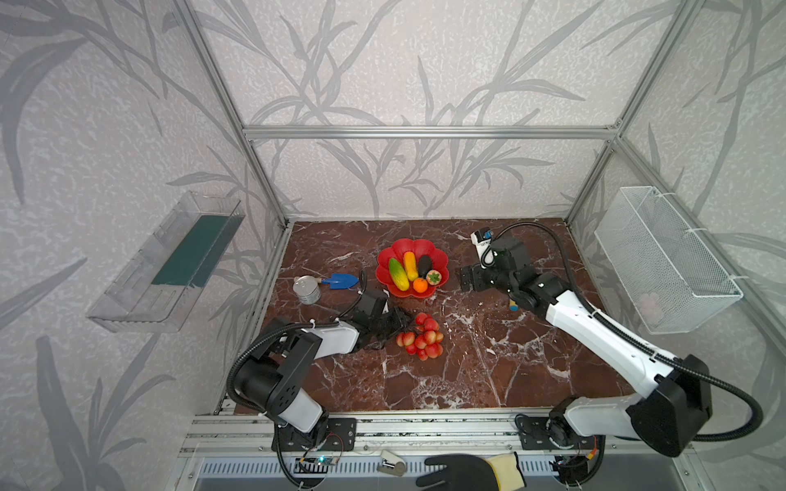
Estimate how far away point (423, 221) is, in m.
1.238
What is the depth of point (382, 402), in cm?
80.7
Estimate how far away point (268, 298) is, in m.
1.022
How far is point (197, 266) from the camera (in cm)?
62.5
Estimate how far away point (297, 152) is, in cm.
103.5
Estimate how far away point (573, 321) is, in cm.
51.1
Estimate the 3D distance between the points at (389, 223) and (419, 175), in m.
0.235
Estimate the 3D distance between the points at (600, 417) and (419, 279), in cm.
59.6
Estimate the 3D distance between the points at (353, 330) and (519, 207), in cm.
89.1
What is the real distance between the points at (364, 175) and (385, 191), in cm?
10.8
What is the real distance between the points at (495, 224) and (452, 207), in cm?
18.6
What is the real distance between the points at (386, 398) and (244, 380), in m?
0.449
